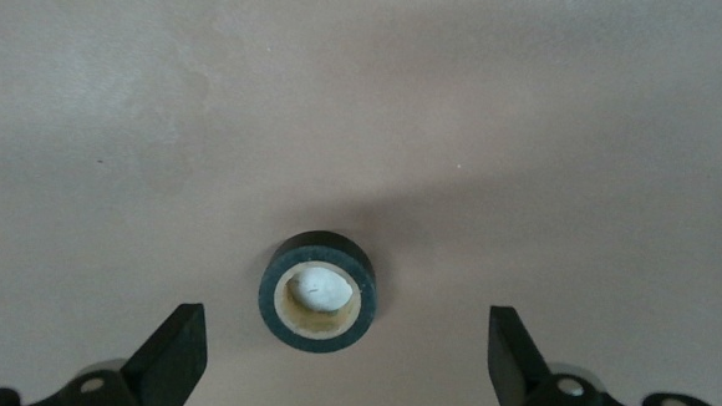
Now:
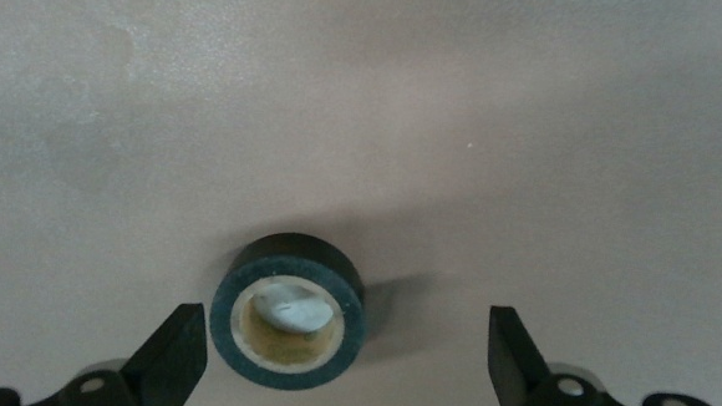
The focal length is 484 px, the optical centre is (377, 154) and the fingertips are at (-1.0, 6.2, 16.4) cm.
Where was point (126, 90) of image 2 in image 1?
[202, 119]
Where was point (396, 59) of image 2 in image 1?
[417, 88]
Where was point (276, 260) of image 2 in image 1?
[312, 249]
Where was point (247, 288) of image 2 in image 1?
[288, 270]
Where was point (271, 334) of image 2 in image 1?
[303, 309]
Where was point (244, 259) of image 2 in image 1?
[286, 248]
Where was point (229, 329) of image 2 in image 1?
[273, 302]
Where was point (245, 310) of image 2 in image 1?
[285, 288]
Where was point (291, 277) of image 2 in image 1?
[322, 262]
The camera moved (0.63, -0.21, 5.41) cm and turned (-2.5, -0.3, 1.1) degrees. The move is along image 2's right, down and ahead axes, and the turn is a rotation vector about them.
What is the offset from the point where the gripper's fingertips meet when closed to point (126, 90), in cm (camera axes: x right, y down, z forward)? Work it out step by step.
In image 1: (202, 119)
Lens distortion: small
Corrected for the turn = (202, 119) rotated by (2.5, 0.3, -1.1) degrees = (203, 101)
Shift in x = 203 - 126 = 77 px
Pixels from centre = 203 - 377 = -174 px
Depth = (focal length * move right - pixels from centre * move ahead) / shift = (484 * 0.63 - (-174) * 5.41) / 77 = (304.92 - (-941.34)) / 77 = 1246.26 / 77 = 16.2 cm
Right of the camera = (x - centre x) * depth / focal length = (126 - 377) * 16.2 / 484 = -8.4 cm
Down from the camera = (y - centre y) * depth / focal length = (90 - 154) * 16.2 / 484 = -2.1 cm
From the fingertips = (right, down, depth) - fingertips = (-8.4, -2.1, 16.2) - (-1.0, 6.2, 16.4) = (-7.4, -8.3, -0.2) cm
Between the fingers? no
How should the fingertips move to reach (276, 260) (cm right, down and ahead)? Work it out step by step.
In image 1: (312, 249)
Lens distortion: small
Corrected for the turn = (312, 249) rotated by (2.5, 0.3, -1.1) degrees = (317, 228)
Shift in x = 317 - 276 = 41 px
Pixels from centre = 317 - 377 = -60 px
Depth = (focal length * move right - pixels from centre * move ahead) / shift = (484 * 0.63 - (-60) * 5.41) / 41 = (304.92 - (-324.6)) / 41 = 629.52 / 41 = 15.4 cm
Right of the camera = (x - centre x) * depth / focal length = (276 - 377) * 15.4 / 484 = -3.2 cm
Down from the camera = (y - centre y) * depth / focal length = (260 - 154) * 15.4 / 484 = 3.4 cm
From the fingertips = (right, down, depth) - fingertips = (-3.2, 3.4, 15.4) - (-1.0, 6.2, 16.4) = (-2.2, -2.8, -1.0) cm
Between the fingers? no
